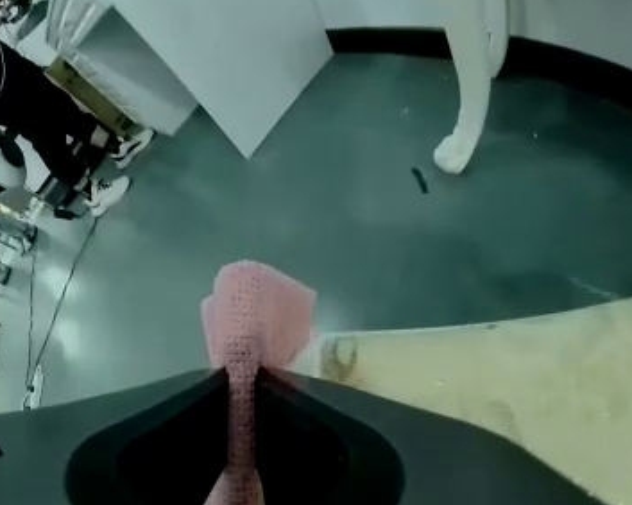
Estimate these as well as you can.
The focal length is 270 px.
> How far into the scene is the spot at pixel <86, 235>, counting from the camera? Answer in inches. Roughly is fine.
approximately 43 in
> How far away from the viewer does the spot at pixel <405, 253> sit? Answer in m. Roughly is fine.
approximately 0.57 m
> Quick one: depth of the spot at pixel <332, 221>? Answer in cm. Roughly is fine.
approximately 65 cm
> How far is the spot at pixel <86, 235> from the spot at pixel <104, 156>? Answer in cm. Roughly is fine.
approximately 70 cm
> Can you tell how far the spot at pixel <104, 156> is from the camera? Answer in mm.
approximately 1400 mm
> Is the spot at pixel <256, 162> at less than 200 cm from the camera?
yep
